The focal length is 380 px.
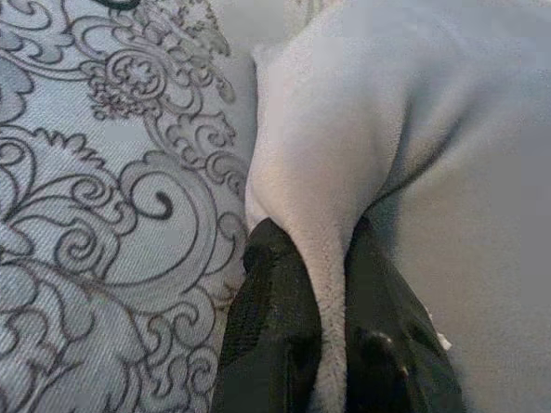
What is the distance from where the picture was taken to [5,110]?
9.8 cm

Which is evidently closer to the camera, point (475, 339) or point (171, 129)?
point (475, 339)

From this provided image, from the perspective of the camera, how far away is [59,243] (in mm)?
87

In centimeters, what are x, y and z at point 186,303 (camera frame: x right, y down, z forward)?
(-2.2, 2.4, 9.6)

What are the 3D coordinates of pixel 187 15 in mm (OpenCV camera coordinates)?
(-41, -89, 175)

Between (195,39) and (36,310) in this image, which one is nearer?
(36,310)

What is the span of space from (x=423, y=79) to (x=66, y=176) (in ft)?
0.32

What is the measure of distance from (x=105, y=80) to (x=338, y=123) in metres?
0.08

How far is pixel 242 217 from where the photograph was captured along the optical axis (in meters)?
0.12

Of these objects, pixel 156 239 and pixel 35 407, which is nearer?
pixel 35 407

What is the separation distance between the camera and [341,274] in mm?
68

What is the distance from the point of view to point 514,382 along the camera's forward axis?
76 mm

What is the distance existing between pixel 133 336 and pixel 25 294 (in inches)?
0.93

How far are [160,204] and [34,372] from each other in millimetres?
50

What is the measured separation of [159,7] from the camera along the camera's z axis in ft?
0.55

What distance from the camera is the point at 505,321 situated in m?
0.08

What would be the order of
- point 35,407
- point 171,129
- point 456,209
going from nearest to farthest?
point 35,407
point 456,209
point 171,129

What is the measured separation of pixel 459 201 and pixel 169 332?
0.08 metres

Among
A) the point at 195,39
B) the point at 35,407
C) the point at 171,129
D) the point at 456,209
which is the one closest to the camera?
the point at 35,407

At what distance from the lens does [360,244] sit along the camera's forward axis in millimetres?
73

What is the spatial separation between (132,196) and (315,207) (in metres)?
0.06

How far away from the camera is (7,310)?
0.08 meters

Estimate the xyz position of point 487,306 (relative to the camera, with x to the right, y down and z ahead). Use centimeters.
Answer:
(4.7, 2.2, 8.3)
